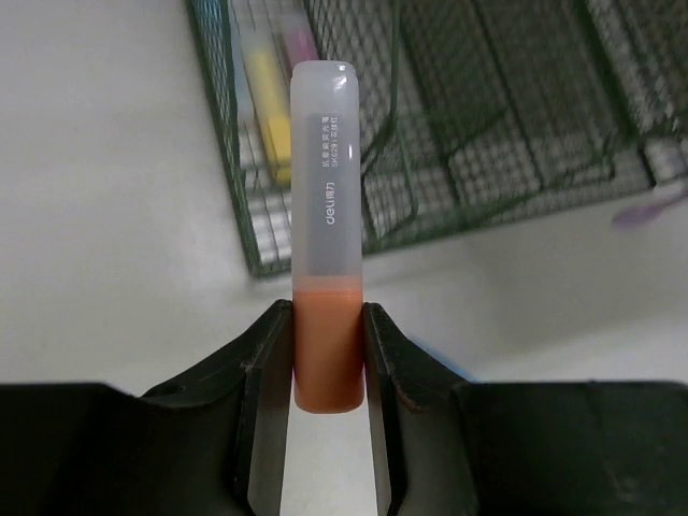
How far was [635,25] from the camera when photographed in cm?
42.8

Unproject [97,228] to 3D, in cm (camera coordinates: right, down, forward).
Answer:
(-16.2, -2.3, 27.1)

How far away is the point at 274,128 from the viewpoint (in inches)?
11.58

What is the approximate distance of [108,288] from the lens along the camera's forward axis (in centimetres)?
26.5

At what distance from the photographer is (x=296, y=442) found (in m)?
0.274

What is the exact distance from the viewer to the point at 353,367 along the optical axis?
13.7 cm

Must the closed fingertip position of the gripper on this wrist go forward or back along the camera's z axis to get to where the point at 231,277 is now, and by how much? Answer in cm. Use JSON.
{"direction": "forward", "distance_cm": 13.7}

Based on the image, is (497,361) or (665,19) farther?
(665,19)

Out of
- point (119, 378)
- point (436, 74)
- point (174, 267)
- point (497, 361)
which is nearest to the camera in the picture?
point (119, 378)

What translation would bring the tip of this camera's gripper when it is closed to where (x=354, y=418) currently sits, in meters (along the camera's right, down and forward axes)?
(0.011, 0.089, 0.137)

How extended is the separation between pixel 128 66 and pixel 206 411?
12.85 inches

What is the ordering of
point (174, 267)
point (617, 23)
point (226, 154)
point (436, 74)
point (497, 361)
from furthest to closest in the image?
point (617, 23), point (436, 74), point (497, 361), point (226, 154), point (174, 267)

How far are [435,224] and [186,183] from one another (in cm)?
18.9

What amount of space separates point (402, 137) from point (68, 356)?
284 millimetres

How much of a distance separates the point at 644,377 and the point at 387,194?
0.272 m

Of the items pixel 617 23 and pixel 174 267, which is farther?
pixel 617 23

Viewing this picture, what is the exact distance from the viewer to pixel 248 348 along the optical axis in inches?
3.88

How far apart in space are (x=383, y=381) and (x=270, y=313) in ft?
0.193

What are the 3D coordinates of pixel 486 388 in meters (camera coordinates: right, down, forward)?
(0.011, 0.010, 0.034)

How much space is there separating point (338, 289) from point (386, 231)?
188 millimetres

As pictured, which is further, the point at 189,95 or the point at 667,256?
the point at 667,256

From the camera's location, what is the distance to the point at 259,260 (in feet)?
0.955

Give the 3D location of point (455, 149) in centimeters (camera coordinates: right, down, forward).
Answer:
(9.2, -9.7, 35.6)

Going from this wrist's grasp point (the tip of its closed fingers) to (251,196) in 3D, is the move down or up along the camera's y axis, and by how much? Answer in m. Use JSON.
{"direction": "up", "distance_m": 0.065}

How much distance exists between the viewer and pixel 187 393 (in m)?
0.069

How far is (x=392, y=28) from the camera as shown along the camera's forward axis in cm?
36.2

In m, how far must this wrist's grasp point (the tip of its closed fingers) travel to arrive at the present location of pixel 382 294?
0.166
